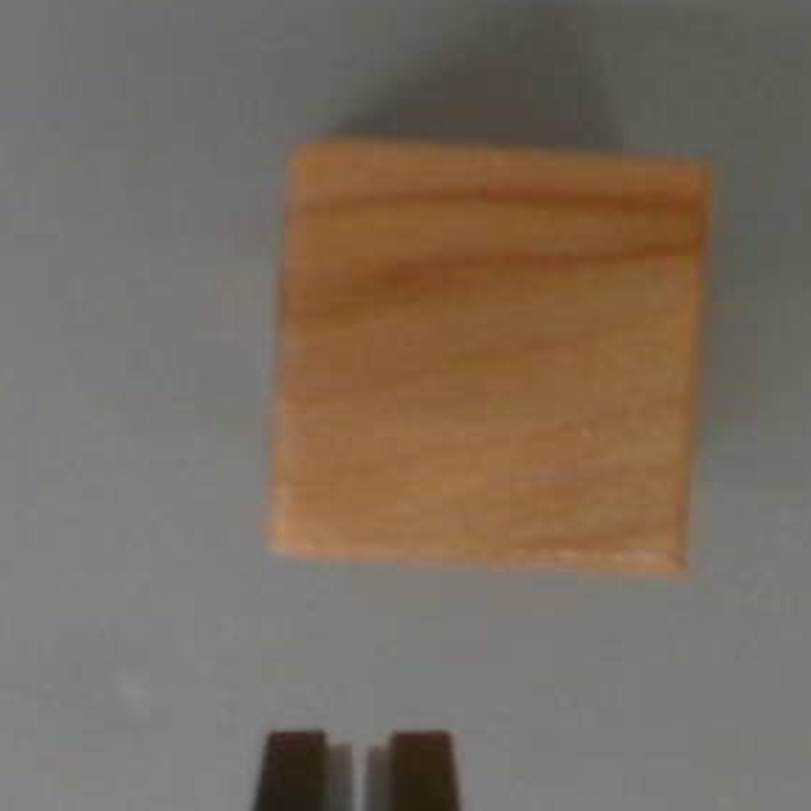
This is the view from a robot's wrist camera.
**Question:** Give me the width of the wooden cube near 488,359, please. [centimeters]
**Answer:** 4.5 centimeters.

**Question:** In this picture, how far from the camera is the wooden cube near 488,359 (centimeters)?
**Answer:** 18.0 centimeters.

